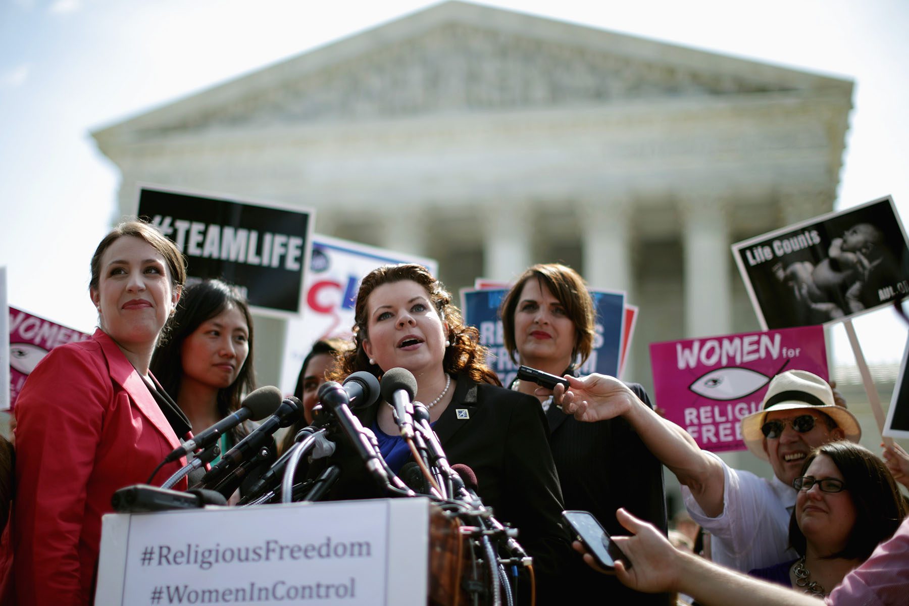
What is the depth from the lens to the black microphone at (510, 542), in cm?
268.6
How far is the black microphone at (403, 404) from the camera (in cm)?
301.8
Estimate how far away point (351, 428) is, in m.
2.62
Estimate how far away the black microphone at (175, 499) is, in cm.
232.2
